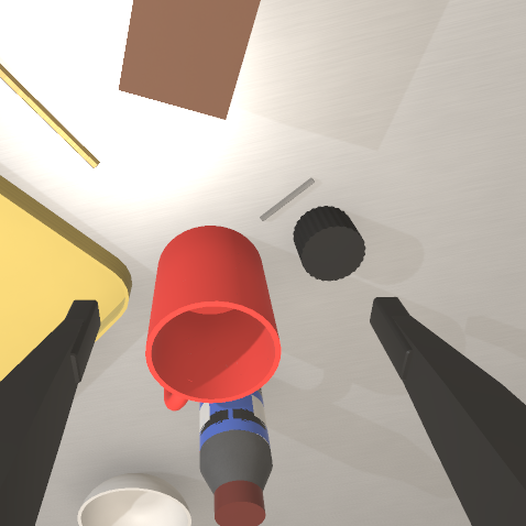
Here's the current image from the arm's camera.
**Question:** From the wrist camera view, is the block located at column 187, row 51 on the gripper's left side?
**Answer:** Yes

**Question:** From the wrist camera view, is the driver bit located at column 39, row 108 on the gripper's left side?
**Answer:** Yes

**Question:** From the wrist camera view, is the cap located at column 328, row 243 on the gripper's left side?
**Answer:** No

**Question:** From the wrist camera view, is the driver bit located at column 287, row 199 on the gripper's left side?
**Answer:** No

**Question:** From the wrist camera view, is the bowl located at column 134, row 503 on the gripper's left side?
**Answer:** Yes

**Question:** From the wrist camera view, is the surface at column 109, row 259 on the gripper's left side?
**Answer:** Yes

